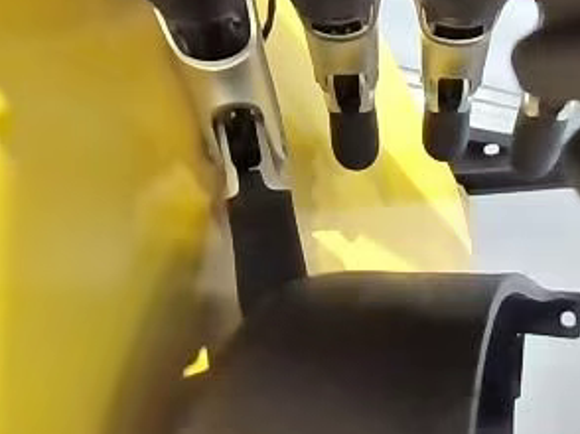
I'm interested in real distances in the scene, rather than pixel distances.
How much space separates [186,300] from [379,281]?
0.146 ft

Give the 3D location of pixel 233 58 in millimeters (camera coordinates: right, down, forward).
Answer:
(-11, -31, 134)

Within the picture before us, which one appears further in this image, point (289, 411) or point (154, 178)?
point (154, 178)

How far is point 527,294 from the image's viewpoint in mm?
148

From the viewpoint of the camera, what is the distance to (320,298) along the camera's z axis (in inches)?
4.83

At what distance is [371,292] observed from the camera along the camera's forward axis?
121mm

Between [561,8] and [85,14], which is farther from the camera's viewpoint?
[85,14]

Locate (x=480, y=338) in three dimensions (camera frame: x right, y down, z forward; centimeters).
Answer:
(3.3, 2.1, 10.3)

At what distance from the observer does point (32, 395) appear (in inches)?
4.22

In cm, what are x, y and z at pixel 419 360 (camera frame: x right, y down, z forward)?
(2.2, 2.5, 10.3)

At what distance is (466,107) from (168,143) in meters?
0.082

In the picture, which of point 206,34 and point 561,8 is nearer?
point 561,8

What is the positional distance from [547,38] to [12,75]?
87mm

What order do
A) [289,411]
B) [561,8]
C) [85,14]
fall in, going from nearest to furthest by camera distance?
[561,8]
[289,411]
[85,14]

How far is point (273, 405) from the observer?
0.106 meters

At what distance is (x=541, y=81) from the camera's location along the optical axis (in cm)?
6.2

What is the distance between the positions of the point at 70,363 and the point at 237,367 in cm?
2.9

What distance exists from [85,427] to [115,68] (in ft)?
0.226

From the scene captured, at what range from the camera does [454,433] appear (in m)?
0.091

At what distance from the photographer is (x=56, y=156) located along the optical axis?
119 millimetres

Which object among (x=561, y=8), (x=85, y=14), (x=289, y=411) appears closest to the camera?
(x=561, y=8)

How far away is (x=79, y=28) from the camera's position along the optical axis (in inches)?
5.00
